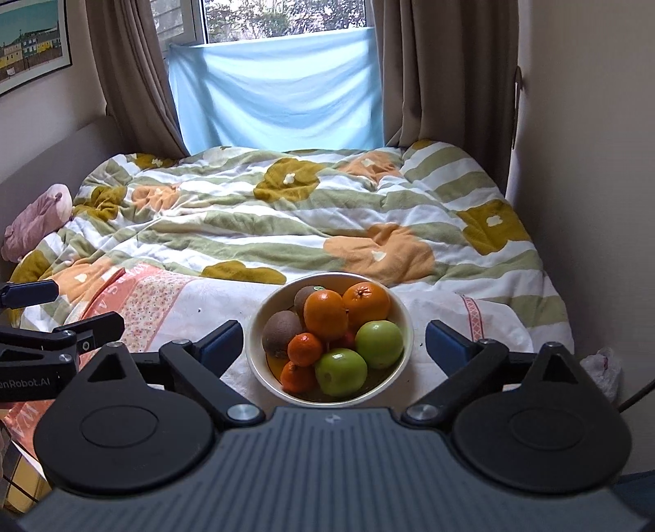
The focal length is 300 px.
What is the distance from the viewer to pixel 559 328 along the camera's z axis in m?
0.479

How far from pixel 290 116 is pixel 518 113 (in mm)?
1094

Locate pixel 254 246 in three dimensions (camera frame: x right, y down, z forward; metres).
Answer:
(-0.210, -0.013, 0.813)

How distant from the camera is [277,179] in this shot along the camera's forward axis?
1.045 meters

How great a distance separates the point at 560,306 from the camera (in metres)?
0.517

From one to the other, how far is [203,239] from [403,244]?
589 millimetres

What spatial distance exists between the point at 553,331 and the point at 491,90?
1.034 meters

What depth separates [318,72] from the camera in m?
1.290

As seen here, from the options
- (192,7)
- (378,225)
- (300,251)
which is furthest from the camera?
(192,7)

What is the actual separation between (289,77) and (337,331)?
4.568ft

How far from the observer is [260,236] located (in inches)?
34.02

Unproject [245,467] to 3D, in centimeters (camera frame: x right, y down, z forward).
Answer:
(-1.5, 3.7, 4.1)

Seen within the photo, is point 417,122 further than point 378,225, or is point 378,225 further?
point 417,122

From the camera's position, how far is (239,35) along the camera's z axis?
47.84 inches

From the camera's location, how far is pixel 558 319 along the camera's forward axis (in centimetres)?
49.4

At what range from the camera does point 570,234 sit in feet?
2.458

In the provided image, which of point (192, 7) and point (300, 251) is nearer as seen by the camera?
point (300, 251)

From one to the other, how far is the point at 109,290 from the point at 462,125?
130.4cm

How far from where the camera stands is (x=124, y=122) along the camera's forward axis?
132.3cm

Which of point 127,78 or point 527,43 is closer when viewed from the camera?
point 527,43

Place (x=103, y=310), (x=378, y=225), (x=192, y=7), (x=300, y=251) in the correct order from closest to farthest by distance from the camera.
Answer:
1. (x=103, y=310)
2. (x=300, y=251)
3. (x=378, y=225)
4. (x=192, y=7)

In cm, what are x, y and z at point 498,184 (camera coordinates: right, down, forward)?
(78.2, -31.2, 125.7)

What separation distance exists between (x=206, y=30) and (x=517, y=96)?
5.078 feet
